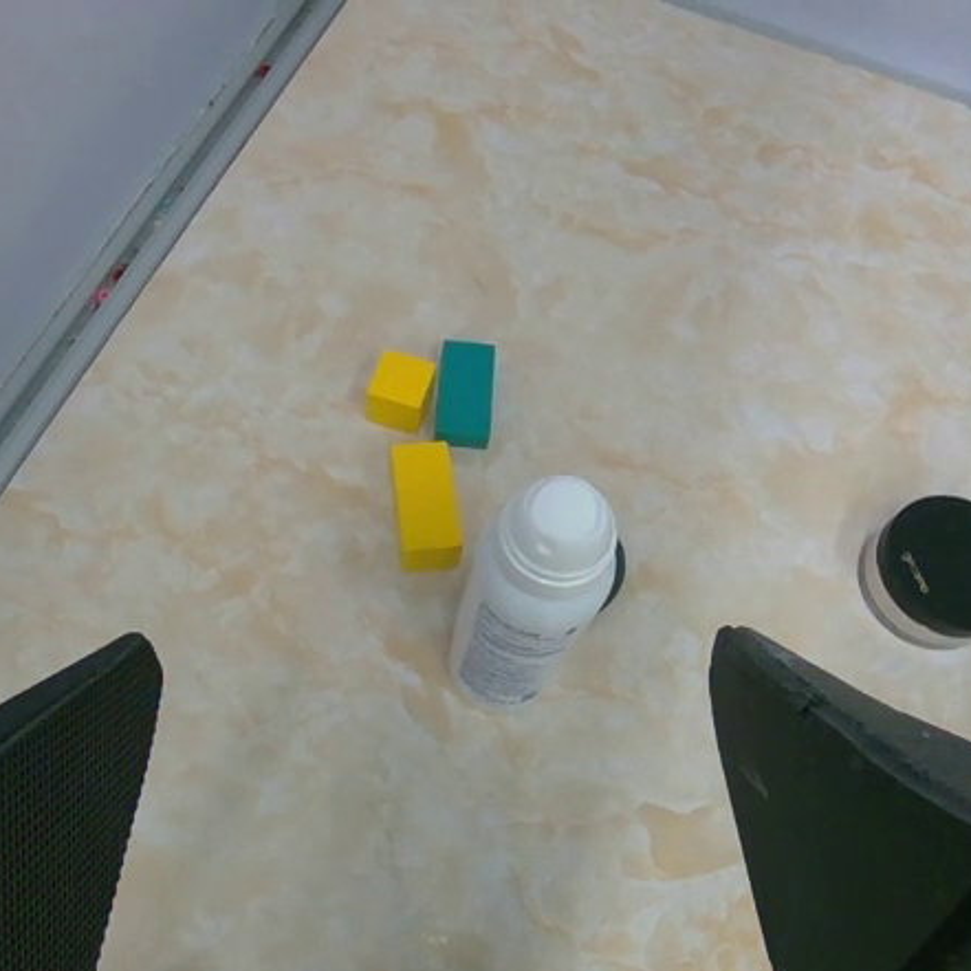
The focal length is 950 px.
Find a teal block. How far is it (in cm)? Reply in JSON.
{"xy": [467, 362], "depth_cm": 44.4}
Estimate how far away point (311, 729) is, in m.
0.39
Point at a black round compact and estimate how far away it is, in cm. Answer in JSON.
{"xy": [945, 577], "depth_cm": 39.7}
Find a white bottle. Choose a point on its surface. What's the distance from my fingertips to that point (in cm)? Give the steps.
Where the fingertips would meet: at (433, 652), depth ≈ 14.9 cm
White bottle: at (538, 584), depth ≈ 27.0 cm
Forward = object depth − fingertip depth = 27.0 − 14.9 = 12.1 cm
Right of the fingertips ≈ 3.0 cm
Down from the fingertips ≈ -0.4 cm
Straight-line distance = √(forward² + right² + down²) = √(12.1² + 3.0² + (-0.4)²) = 12.5 cm
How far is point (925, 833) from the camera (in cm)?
8.4
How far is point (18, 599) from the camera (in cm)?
40.1
